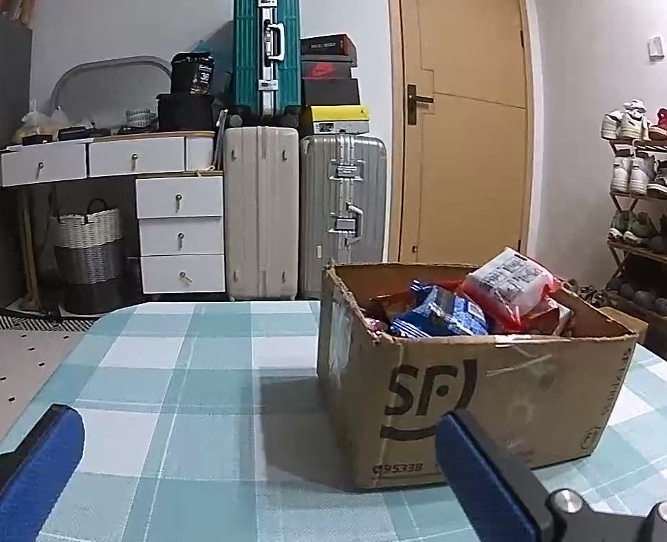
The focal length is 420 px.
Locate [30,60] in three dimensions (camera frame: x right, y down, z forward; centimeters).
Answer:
(-151.0, -114.6, 159.9)

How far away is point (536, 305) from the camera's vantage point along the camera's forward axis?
27.1cm

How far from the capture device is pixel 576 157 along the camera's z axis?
2.241m

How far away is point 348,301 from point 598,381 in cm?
18.0

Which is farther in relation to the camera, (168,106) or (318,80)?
(318,80)

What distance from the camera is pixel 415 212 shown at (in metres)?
2.421

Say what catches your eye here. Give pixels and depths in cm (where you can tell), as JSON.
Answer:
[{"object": "wooden door", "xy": [463, 89], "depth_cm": 232.3}, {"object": "brown SF cardboard box", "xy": [470, 399]}]

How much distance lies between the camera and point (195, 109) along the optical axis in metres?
1.572

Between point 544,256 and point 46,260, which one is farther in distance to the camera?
point 544,256

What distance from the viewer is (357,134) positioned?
181.7 centimetres

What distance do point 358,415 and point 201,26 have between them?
7.197ft

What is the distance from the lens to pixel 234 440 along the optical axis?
10.81 inches

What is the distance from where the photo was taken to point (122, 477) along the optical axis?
0.219 m

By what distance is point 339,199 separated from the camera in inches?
67.25

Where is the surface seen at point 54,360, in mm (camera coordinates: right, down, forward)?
(-947, 305, 1212)

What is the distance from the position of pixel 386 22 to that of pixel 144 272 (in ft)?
6.084

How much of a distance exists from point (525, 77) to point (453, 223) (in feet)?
3.786

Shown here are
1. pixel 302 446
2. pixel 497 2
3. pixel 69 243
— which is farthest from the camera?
pixel 497 2
